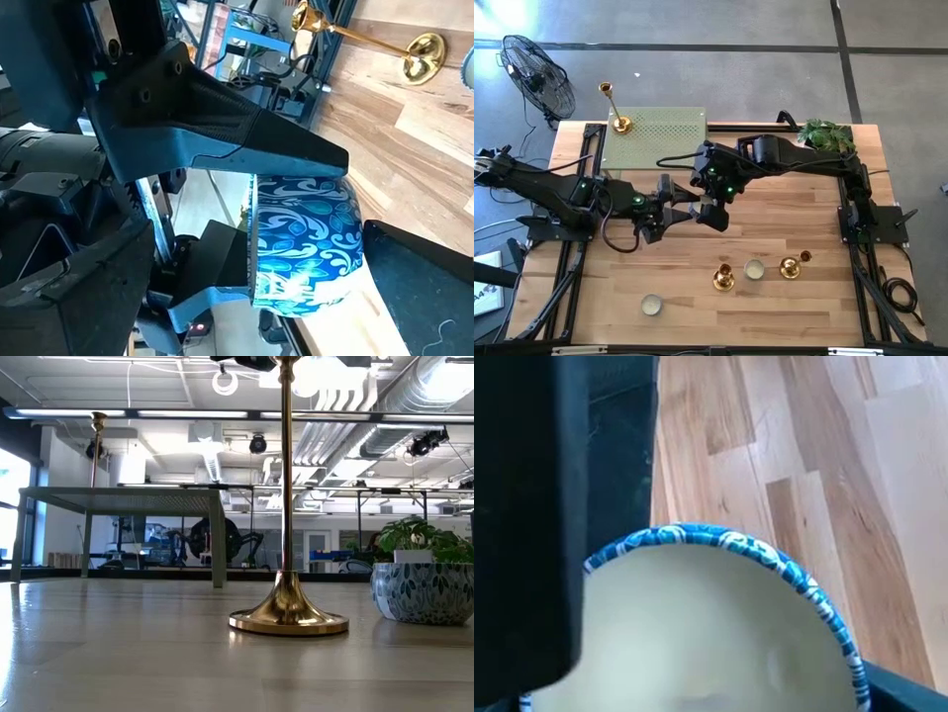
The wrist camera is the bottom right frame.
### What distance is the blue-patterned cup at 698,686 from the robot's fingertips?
I'd put it at 10 millimetres.

